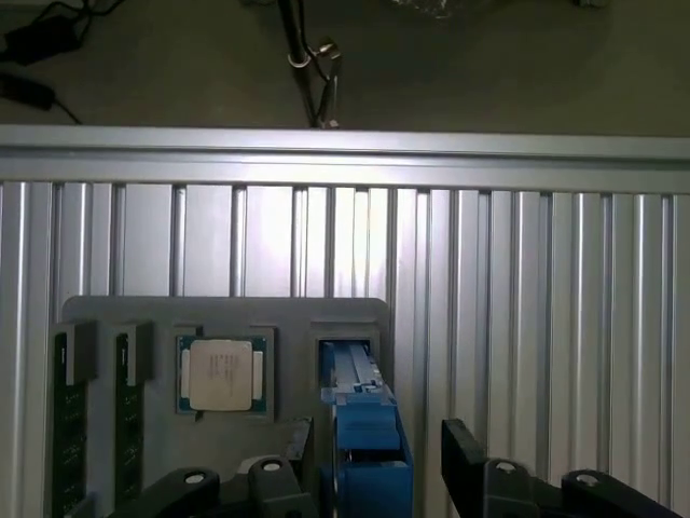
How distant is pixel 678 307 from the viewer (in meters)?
0.275

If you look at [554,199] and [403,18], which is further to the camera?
[403,18]

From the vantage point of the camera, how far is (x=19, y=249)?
0.890 feet

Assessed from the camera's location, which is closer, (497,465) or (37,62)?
(497,465)

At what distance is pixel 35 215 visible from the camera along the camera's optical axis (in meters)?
0.272

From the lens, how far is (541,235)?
0.276 m

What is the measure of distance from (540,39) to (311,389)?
1216 millimetres

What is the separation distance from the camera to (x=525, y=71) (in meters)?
1.109

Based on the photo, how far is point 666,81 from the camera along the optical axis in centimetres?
111.8

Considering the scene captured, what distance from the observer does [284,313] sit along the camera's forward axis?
0.871ft

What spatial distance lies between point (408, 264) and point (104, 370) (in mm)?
203

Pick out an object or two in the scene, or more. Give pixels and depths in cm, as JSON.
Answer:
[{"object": "square silver chip", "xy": [223, 373], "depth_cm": 25.1}, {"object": "disk", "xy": [361, 433], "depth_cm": 11.5}]

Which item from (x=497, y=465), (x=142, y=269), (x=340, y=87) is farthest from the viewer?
(x=340, y=87)

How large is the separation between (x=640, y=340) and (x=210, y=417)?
28.1 cm

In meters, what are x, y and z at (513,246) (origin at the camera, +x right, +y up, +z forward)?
(0.110, 0.011, 0.275)

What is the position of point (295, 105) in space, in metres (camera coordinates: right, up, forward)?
(-0.127, 0.417, 1.111)

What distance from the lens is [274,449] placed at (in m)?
0.263

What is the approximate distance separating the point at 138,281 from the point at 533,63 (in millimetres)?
1183
